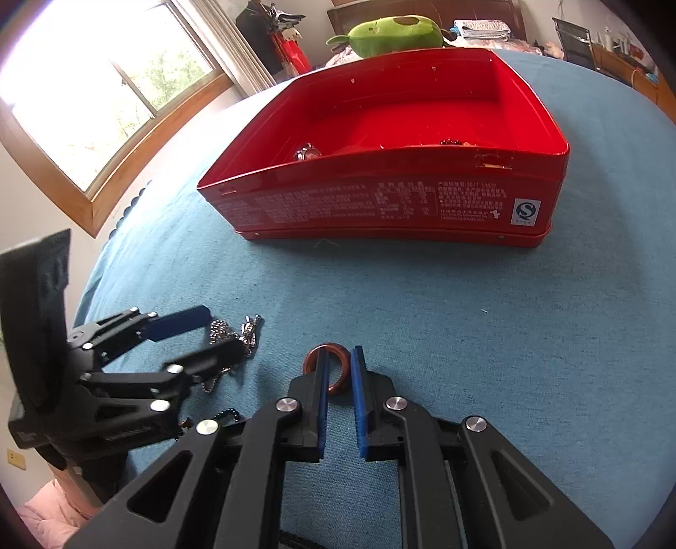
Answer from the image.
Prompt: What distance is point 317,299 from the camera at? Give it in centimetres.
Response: ~16.3cm.

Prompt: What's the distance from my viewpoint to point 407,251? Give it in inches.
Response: ~6.1in.

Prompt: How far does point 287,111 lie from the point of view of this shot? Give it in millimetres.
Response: ~254mm.

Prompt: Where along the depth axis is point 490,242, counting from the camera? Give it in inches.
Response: ~5.2in.

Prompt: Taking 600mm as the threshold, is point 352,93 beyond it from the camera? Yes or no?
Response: No.

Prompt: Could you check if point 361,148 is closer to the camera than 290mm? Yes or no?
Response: Yes.

